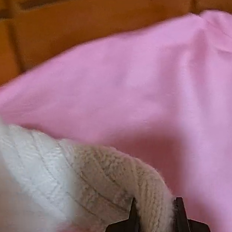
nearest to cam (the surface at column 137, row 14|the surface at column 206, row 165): the surface at column 206, row 165
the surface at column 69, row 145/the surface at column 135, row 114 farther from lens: the surface at column 135, row 114
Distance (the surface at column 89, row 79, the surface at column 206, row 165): 0.21 m
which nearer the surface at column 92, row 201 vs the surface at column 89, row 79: the surface at column 92, row 201
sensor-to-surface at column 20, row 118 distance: 0.30 m
